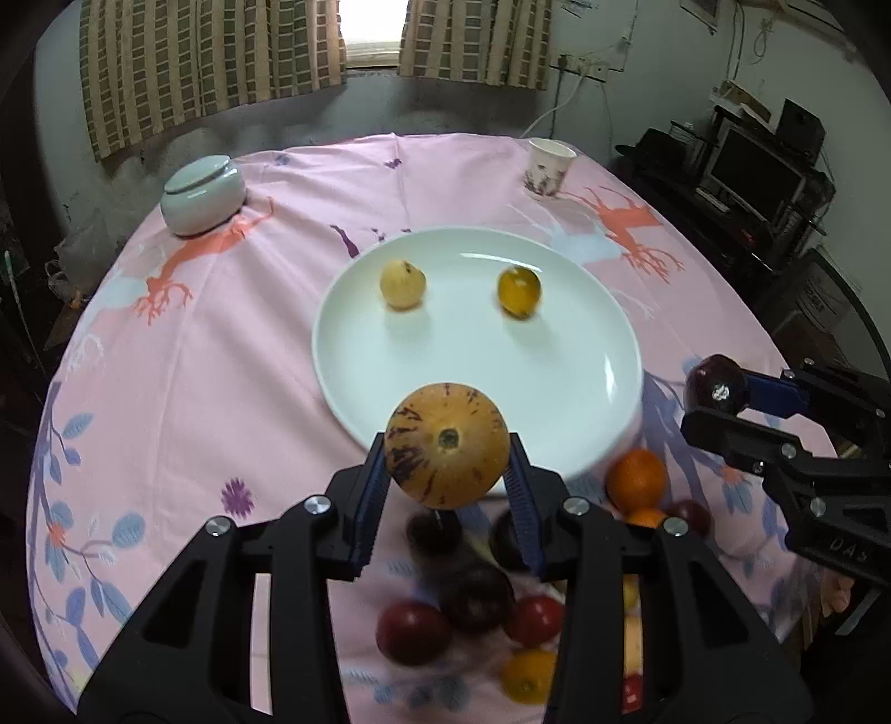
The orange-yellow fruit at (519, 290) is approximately 3.9 centimeters in width.
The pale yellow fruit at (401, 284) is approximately 3.8 centimeters in width.
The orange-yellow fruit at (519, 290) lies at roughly 27.4 centimeters from the camera.
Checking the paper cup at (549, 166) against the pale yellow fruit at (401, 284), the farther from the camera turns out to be the paper cup.
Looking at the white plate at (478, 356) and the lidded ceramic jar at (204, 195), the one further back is the lidded ceramic jar.
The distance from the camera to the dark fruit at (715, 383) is 10.7 centimeters.
